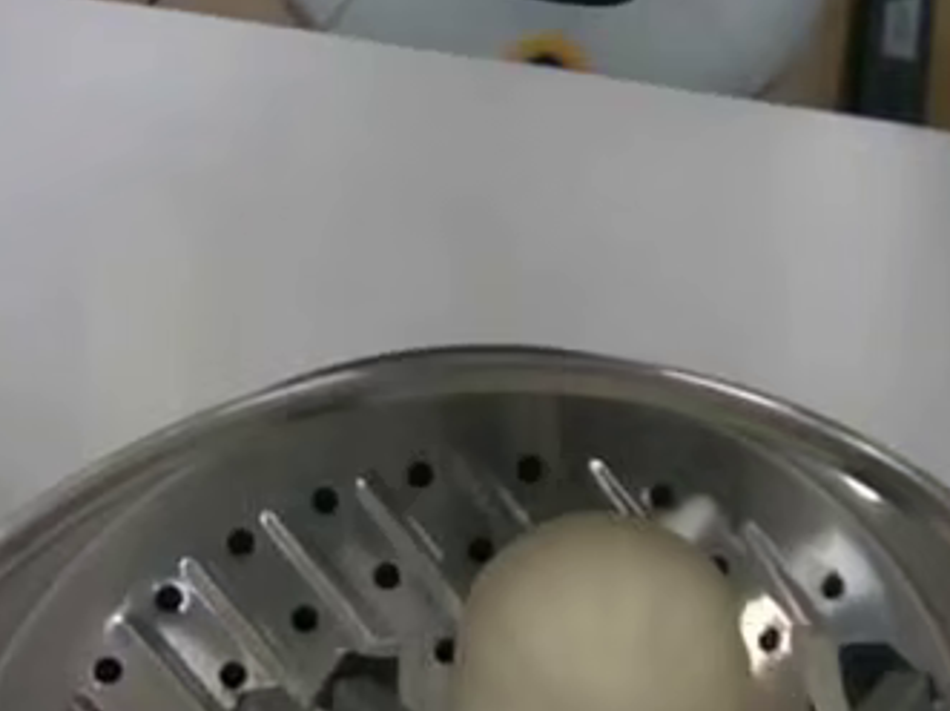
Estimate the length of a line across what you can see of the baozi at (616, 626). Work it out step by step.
Actual size ~ 7.0 cm
Edges: (457, 626), (739, 626)
Size in the image = 739 - 457 = 282 px
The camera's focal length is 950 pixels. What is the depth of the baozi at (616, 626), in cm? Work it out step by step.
Distance from the camera = focal length * actual size / size in the image = 950 * 7.0 / 282 = 23.6 cm
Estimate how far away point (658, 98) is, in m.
0.390
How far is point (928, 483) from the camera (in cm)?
18.0
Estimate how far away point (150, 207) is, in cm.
36.4
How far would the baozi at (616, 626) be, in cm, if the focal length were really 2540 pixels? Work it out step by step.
Distance from the camera = focal length * actual size / size in the image = 2540 * 7.0 / 282 = 63.0 cm
